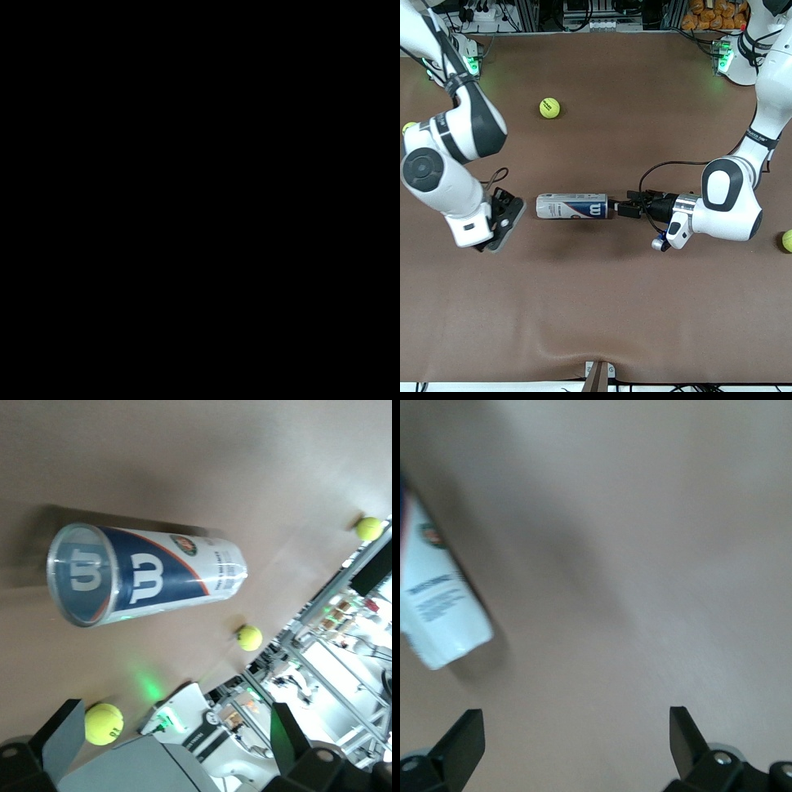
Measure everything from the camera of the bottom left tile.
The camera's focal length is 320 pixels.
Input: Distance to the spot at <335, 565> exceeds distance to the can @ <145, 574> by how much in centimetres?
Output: 95.6 cm.
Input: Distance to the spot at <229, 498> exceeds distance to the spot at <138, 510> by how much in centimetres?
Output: 8.5 cm.
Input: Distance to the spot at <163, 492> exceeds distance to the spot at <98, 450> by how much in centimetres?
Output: 7.1 cm.
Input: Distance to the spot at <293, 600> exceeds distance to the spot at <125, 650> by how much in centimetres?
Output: 66.2 cm.
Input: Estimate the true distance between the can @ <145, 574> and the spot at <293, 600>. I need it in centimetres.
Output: 97.1 cm.
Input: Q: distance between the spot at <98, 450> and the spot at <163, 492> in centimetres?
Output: 8.0 cm.
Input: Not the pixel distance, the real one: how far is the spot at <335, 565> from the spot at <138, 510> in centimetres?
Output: 108.2 cm.
